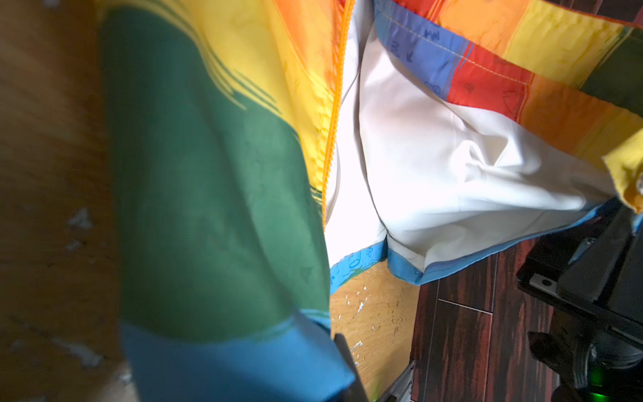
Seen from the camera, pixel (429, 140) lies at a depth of 17.8 centimeters.
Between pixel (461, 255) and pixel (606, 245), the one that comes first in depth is pixel (606, 245).
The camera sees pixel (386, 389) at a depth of 38.1 centimeters.
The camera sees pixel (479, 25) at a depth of 15.3 centimeters.
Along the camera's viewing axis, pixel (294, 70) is 12.1 centimeters out.
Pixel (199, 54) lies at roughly 6.9 centimeters from the camera.
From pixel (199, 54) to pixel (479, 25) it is 16.7 centimeters.
